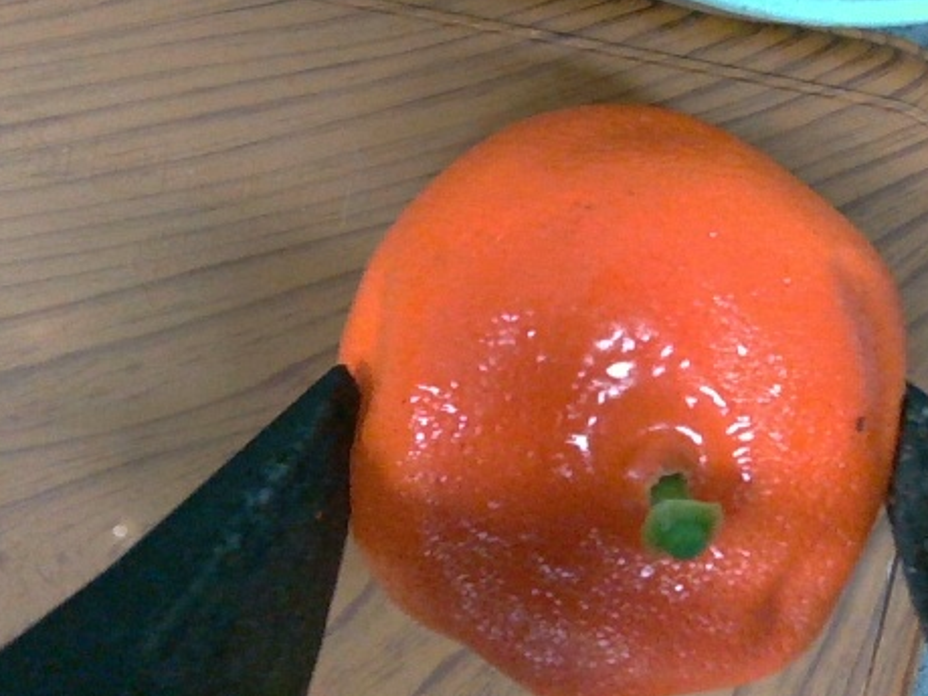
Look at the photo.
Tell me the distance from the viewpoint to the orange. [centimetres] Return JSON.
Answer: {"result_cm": 8.0}
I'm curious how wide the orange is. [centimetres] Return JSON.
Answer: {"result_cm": 6.5}
